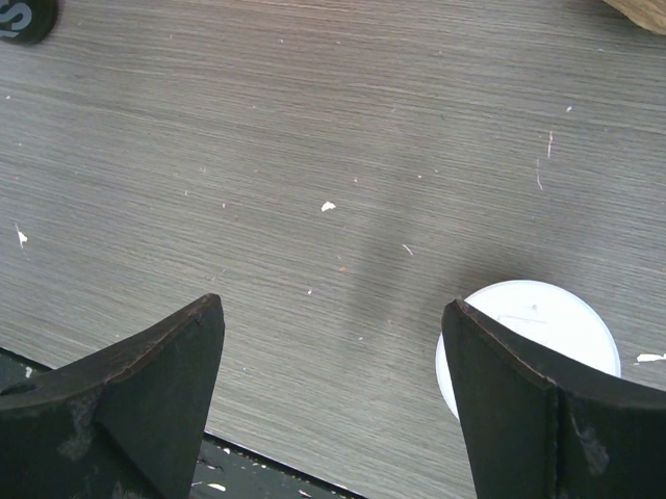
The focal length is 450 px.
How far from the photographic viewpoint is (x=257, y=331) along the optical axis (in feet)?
1.107

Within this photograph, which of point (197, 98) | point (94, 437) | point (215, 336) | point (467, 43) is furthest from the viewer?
point (197, 98)

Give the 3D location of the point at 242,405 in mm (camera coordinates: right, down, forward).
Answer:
(-68, 118, 339)

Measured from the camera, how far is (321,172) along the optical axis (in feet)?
1.079

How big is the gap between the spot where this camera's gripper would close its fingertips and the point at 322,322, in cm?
17.9

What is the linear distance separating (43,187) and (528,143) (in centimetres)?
39.4

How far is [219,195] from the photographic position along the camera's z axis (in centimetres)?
34.9

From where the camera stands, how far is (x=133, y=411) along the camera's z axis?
87 millimetres

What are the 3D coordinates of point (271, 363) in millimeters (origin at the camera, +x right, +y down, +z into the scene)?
(-46, 85, 334)

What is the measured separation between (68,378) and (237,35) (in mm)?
329

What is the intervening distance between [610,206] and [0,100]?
504 millimetres

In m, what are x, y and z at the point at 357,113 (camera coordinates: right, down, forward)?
(0.018, -0.097, 0.323)

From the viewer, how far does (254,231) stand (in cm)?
34.1

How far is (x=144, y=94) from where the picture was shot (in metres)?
0.370

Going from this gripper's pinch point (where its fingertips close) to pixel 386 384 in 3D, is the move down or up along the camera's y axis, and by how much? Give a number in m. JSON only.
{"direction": "down", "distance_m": 0.074}

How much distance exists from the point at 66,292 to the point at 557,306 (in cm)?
37.7

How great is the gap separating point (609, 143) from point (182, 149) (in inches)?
11.99

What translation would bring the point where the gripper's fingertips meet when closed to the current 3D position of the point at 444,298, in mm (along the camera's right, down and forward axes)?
(76, 14, 154)

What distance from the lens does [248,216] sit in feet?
1.124

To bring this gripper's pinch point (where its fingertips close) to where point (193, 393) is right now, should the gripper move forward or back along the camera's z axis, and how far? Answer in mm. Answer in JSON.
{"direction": "back", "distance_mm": 28}

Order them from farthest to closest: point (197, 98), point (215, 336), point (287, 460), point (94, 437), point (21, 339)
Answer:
point (21, 339) → point (197, 98) → point (287, 460) → point (215, 336) → point (94, 437)

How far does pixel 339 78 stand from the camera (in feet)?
1.074

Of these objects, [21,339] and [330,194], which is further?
[21,339]

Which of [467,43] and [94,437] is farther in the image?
[467,43]

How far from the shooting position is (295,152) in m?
0.334

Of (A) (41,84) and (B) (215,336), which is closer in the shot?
(B) (215,336)

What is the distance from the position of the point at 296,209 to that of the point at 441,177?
0.349ft
